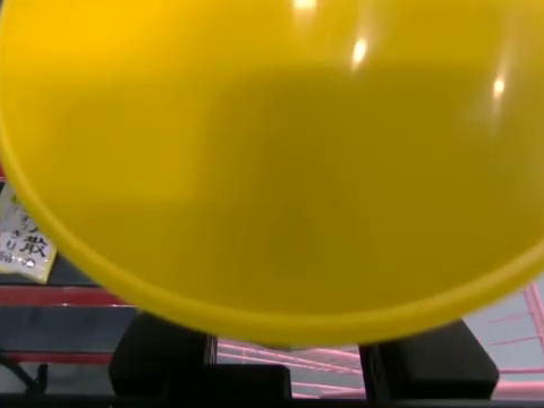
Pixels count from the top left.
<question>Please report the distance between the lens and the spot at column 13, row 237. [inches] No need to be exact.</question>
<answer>About 25 inches from the camera.</answer>
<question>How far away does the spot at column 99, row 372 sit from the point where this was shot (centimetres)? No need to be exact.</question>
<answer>The spot at column 99, row 372 sits about 100 centimetres away.</answer>
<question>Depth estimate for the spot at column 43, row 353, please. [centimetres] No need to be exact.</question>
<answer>It's about 94 centimetres away.</answer>
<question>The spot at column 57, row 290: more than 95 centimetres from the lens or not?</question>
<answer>No</answer>
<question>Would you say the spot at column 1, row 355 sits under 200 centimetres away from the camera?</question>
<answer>Yes</answer>
